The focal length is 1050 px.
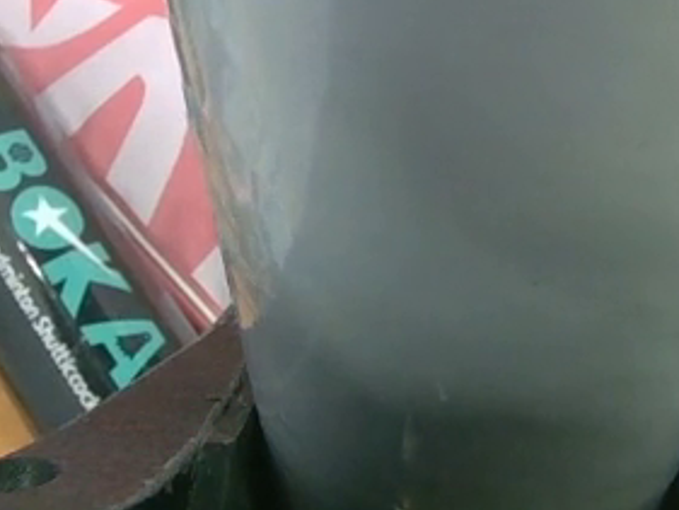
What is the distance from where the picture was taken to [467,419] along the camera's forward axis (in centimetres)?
7.6

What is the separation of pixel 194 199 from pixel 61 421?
4.40 inches

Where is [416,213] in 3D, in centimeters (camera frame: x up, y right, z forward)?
(0.2, 0.5, 6.1)

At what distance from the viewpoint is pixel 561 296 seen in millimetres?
65

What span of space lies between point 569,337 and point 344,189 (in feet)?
0.060

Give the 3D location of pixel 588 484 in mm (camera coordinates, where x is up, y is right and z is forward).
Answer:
(-18, 20, 84)

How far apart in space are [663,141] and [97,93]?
44.5 cm

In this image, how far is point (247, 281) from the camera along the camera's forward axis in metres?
0.079

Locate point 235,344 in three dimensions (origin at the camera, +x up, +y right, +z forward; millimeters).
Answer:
(-9, -10, 108)

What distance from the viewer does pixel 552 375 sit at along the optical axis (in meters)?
0.071

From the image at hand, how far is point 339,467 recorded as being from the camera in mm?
87

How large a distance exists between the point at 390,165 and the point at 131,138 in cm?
41.9

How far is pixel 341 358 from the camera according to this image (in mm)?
76

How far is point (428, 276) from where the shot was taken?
6.5 centimetres

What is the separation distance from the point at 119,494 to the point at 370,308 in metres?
0.020

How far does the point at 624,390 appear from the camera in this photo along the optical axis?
74mm

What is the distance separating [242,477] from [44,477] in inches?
0.66

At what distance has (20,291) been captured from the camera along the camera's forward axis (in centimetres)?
38.8
